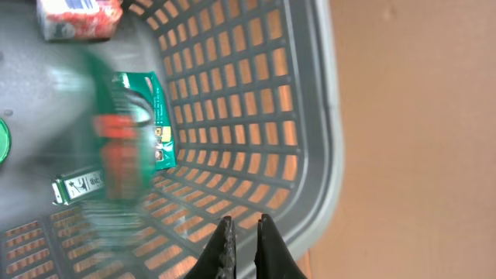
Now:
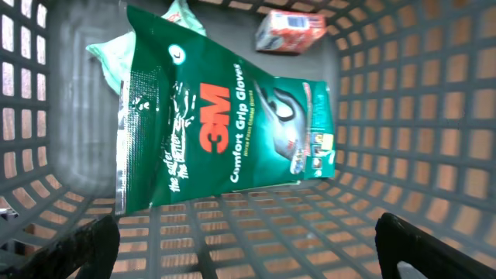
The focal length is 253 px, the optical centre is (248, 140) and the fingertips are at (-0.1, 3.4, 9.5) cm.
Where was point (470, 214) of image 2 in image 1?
[290, 162]
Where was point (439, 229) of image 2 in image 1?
[273, 182]
